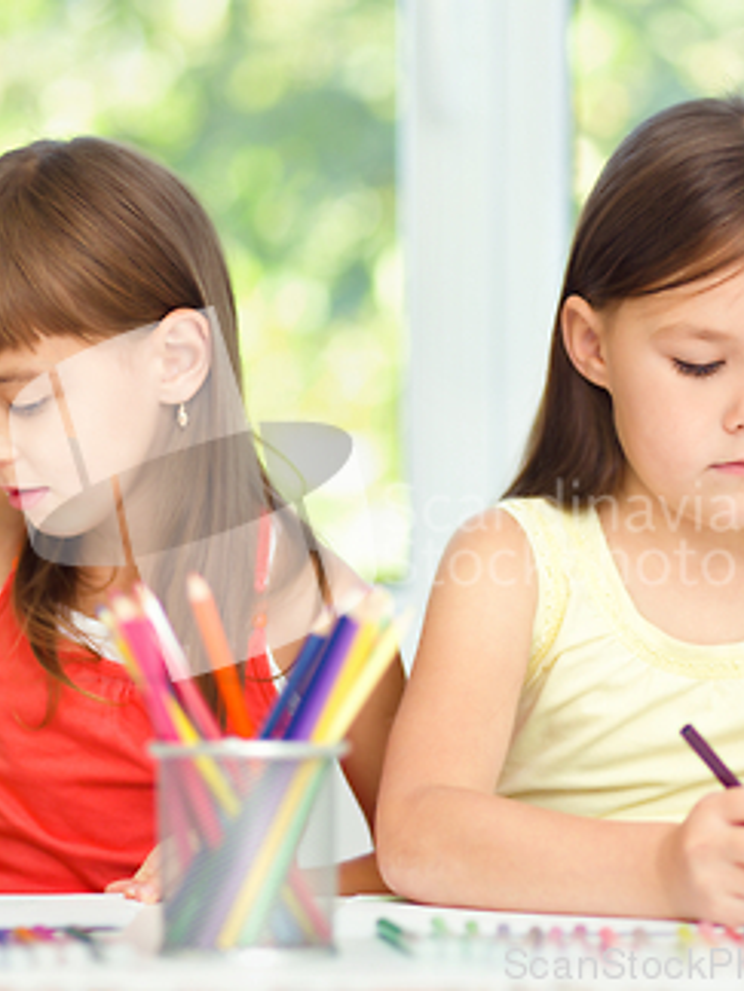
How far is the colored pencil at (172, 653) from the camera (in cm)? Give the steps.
Edges: (137, 586), (213, 740)
Real size parallel to the image plane ~ 8.8 cm
Size in pixels = sqrt((213 - 137)**2 + (740 - 586)**2) = 172 px
Focal length ~ 3270 px
Distance from the camera = focal length * real size / size in pixels = 3270 * 8.8 / 172 = 167.3 cm
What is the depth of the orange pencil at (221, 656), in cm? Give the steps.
Edges: (191, 573), (245, 738)
Real size parallel to the image plane ~ 8.8 cm
Size in pixels = sqrt((245 - 191)**2 + (738 - 573)**2) = 174 px
Distance from the camera = focal length * real size / size in pixels = 3270 * 8.8 / 174 = 165.4 cm
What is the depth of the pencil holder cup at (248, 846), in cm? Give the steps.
Edges: (248, 741), (248, 948)
Real size parallel to the image plane ~ 10.3 cm
Size in pixels = 948 - 741 = 207 px
Distance from the camera = focal length * real size / size in pixels = 3270 * 10.3 / 207 = 162.7 cm
